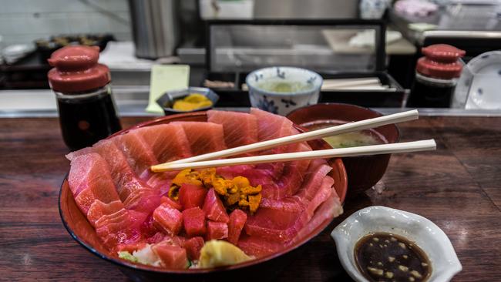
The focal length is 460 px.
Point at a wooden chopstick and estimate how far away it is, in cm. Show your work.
Position in the image: (306, 156)
Edge pixels: (151, 167), (435, 144)
Span in the image = √((435 - 151)² + (167 - 144)²) = 285 px
Actual span ≈ 22.0 cm
Depth = focal length × actual span / span in the image = 460 × 22.0 / 285 = 35.5 cm
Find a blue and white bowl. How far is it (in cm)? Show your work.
Position in the image: (283, 97)
Edge pixels: (249, 90), (321, 86)
Span in the image = √((321 - 249)² + (90 - 86)²) = 72 px
Actual span ≈ 7.9 cm
Depth = focal length × actual span / span in the image = 460 × 7.9 / 72 = 50.5 cm
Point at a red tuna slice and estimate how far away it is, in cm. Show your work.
Position in the image: (294, 225)
Edge pixels: (249, 234), (332, 190)
Span in the image = √((332 - 249)² + (234 - 190)²) = 94 px
Actual span ≈ 7.0 cm
Depth = focal length × actual span / span in the image = 460 × 7.0 / 94 = 34.3 cm
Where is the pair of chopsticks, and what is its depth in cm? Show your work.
Position in the image: (305, 156)
Edge pixels: (152, 167), (432, 139)
Span in the image = √((432 - 152)² + (167 - 139)²) = 281 px
Actual span ≈ 22.3 cm
Depth = focal length × actual span / span in the image = 460 × 22.3 / 281 = 36.5 cm
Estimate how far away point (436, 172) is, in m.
0.454
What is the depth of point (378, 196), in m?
0.424
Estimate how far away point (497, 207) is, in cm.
41.0
